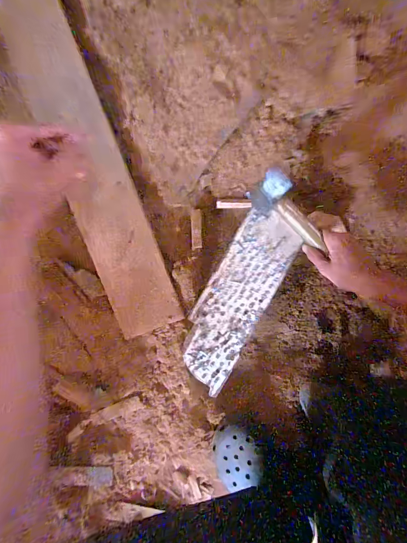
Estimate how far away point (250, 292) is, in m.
0.505
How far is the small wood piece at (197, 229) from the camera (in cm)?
53.2
